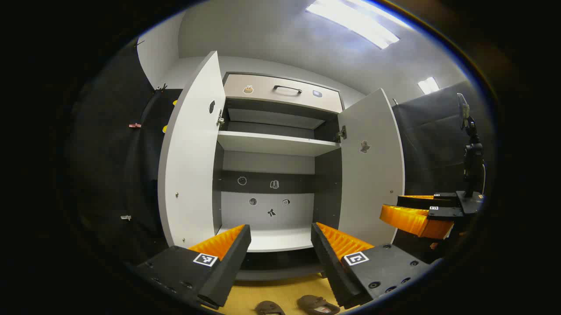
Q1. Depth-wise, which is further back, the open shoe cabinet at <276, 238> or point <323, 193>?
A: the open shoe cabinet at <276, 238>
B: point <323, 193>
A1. B

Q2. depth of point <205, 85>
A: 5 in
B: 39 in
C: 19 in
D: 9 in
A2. D

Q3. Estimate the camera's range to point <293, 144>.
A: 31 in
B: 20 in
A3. B

